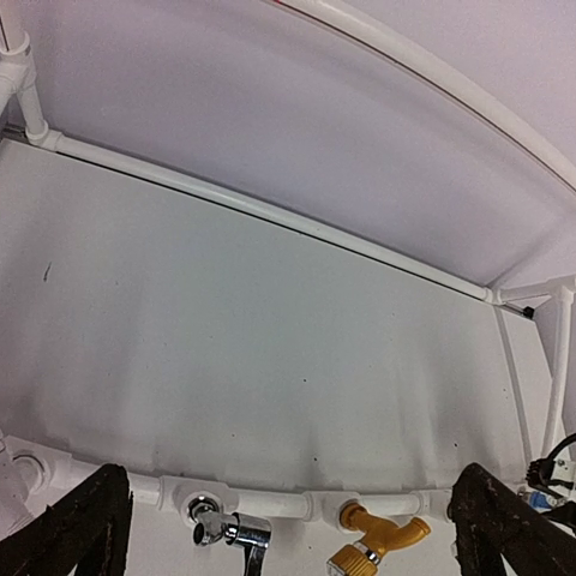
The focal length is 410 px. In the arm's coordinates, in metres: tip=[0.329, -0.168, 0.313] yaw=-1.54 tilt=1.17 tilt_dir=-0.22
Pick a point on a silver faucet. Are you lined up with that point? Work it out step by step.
Silver faucet: pixel (249, 533)
Where the gripper would land if it went straight down: (124, 518)
Gap right in the image ≈ 0.085 m
Gap up in the image ≈ -0.004 m
Image right, in the arm's axes = (cos(yaw), sin(yaw)) = (cos(-1.54), sin(-1.54)) = (0.031, -1.000)
Image up, in the arm's axes = (-sin(yaw), cos(yaw)) = (1.000, 0.031)
Move = gap right * image right + gap up * image up = 0.085 * (0.031, -1.000) + (-0.004) * (1.000, 0.031) = (-0.001, -0.085) m
New position = tip + move = (0.329, -0.168) + (-0.001, -0.085) = (0.328, -0.253) m
Length of the move = sqrt((-0.001)^2 + (-0.085)^2) = 0.085 m
Lined up (within 0.02 m)? 0.085 >= 0.02, so no
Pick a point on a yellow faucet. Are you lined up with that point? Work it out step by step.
Yellow faucet: pixel (358, 558)
Where the gripper would land if it went straight down: (124, 518)
Gap right in the image ≈ 0.170 m
Gap up in the image ≈ -0.025 m
Image right, in the arm's axes = (cos(yaw), sin(yaw)) = (cos(-1.54), sin(-1.54)) = (0.031, -1.000)
Image up, in the arm's axes = (-sin(yaw), cos(yaw)) = (1.000, 0.031)
Move = gap right * image right + gap up * image up = 0.170 * (0.031, -1.000) + (-0.025) * (1.000, 0.031) = (-0.020, -0.171) m
New position = tip + move = (0.329, -0.168) + (-0.020, -0.171) = (0.309, -0.339) m
Length of the move = sqrt((-0.020)^2 + (-0.171)^2) = 0.172 m
Lined up (within 0.02 m)? 0.172 >= 0.02, so no
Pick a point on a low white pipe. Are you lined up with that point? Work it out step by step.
Low white pipe: pixel (342, 18)
Where the gripper would land if it went straight down: (124, 518)
Gap right in the image ≈ 0.015 m
Gap up in the image ≈ 0.273 m
Image right, in the arm's axes = (cos(yaw), sin(yaw)) = (cos(-1.54), sin(-1.54)) = (0.031, -1.000)
Image up, in the arm's axes = (-sin(yaw), cos(yaw)) = (1.000, 0.031)
Move = gap right * image right + gap up * image up = 0.015 * (0.031, -1.000) + 0.273 * (1.000, 0.031) = (0.273, -0.007) m
New position = tip + move = (0.329, -0.168) + (0.273, -0.007) = (0.602, -0.175) m
Length of the move = sqrt(0.273^2 + (-0.007)^2) = 0.273 m
Lined up (within 0.02 m)? 0.273 >= 0.02, so no
